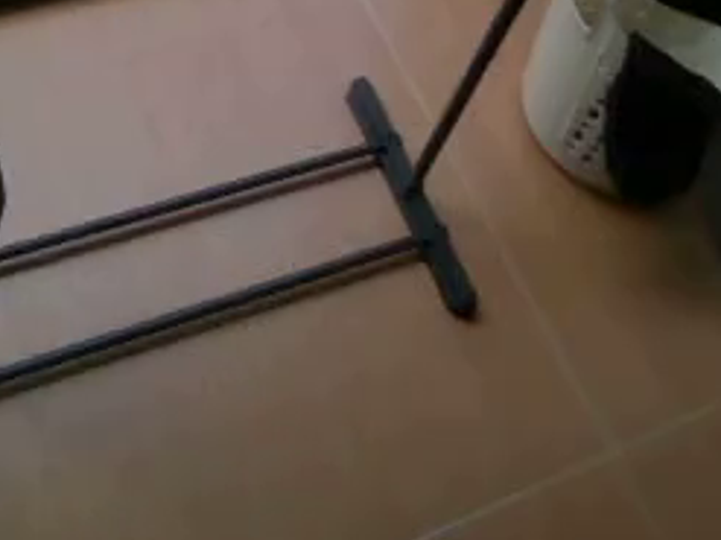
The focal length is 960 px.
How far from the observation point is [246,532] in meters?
1.209

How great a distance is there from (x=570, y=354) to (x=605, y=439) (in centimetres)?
12.4

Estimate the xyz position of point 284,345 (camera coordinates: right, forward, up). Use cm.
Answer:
(-10.5, 131.1, -10.1)

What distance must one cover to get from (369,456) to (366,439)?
0.075 feet

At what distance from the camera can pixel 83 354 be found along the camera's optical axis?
4.071ft

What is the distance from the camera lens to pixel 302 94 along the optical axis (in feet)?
4.837

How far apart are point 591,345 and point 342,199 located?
414 millimetres

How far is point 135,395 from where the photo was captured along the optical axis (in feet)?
4.078

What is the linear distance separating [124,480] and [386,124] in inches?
25.32

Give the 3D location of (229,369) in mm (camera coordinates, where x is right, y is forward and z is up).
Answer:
(-177, 1282, -131)

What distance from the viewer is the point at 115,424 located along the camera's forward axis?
122.3 centimetres

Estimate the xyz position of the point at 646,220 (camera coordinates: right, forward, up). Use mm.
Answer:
(443, 1524, 80)

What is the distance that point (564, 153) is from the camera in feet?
4.916

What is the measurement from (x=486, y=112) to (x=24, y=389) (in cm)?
81.6

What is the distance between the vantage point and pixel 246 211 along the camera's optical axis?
1.374m

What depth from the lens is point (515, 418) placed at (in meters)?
1.343

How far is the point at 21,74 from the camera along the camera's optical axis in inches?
54.49

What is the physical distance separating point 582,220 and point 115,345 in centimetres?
72.7
